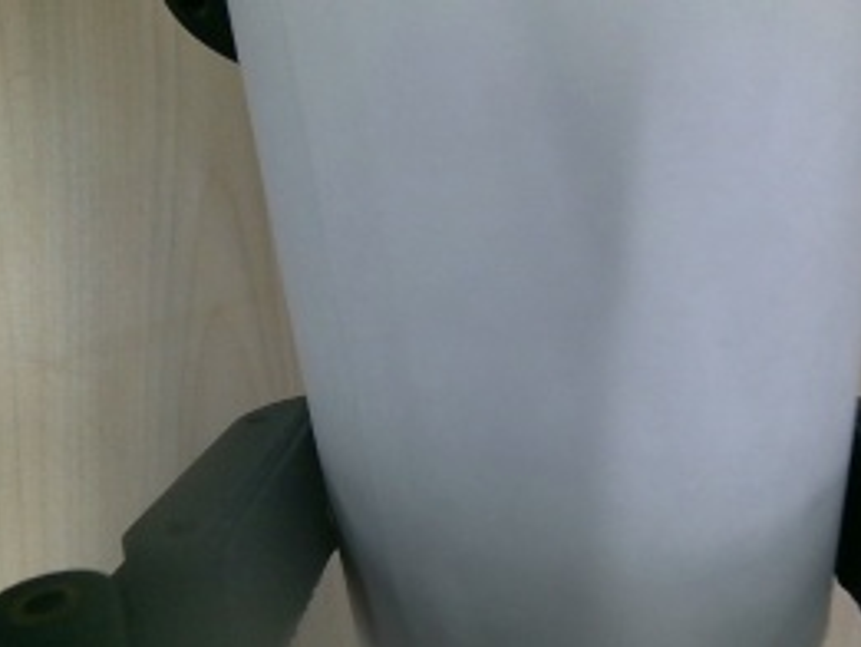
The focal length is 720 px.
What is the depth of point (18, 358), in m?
0.196
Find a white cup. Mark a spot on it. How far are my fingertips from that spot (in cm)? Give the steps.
Where the fingertips would meet: pixel (563, 450), depth ≈ 11.2 cm
White cup: pixel (572, 173), depth ≈ 5.4 cm
Forward = object depth − fingertip depth = 5.4 − 11.2 = -5.8 cm
Right of the fingertips ≈ -0.4 cm
Down from the fingertips ≈ -2.5 cm
Straight-line distance = √(forward² + right² + down²) = √((-5.8)² + (-0.4)² + (-2.5)²) = 6.3 cm
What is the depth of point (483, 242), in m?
0.057
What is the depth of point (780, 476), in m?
0.069
